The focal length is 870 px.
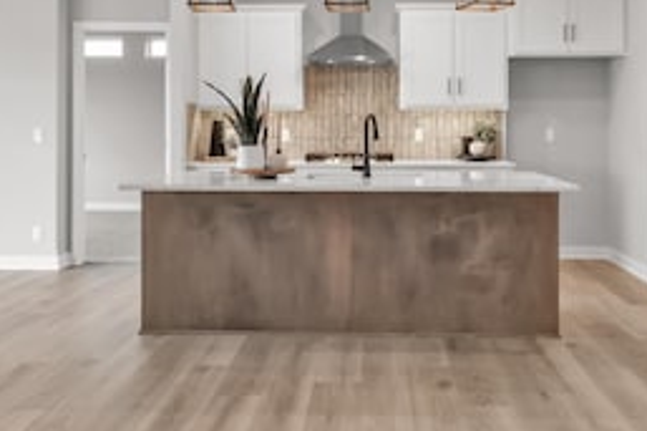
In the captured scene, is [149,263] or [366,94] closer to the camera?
[149,263]

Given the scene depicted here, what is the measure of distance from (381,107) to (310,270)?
2999 millimetres

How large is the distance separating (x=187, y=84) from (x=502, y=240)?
10.7ft

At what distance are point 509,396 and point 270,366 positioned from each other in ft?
4.01

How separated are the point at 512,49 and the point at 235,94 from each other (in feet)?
8.06

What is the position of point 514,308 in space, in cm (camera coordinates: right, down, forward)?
(113, 53, 525)

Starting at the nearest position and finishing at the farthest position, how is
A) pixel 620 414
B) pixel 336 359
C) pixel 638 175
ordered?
pixel 620 414 < pixel 336 359 < pixel 638 175

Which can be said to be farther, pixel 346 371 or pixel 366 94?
pixel 366 94

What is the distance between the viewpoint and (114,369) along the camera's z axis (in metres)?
4.51

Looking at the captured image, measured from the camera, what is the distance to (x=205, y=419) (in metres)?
3.75

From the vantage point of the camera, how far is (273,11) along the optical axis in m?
7.45

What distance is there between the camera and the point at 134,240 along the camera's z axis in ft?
30.1

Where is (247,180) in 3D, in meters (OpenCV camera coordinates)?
(-0.47, -0.23, 5.36)

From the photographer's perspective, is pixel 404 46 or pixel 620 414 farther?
pixel 404 46

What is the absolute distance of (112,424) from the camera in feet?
12.1

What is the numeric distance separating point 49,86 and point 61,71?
0.60 feet

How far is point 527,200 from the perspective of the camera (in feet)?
17.1

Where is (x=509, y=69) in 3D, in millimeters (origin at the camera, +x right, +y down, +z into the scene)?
(1700, -1343, 7857)

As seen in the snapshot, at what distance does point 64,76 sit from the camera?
24.1 feet

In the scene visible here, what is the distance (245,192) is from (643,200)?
345 centimetres

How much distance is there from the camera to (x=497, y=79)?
7546mm

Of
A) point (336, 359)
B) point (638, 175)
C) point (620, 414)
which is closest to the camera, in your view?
point (620, 414)

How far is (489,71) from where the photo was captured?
24.8 ft
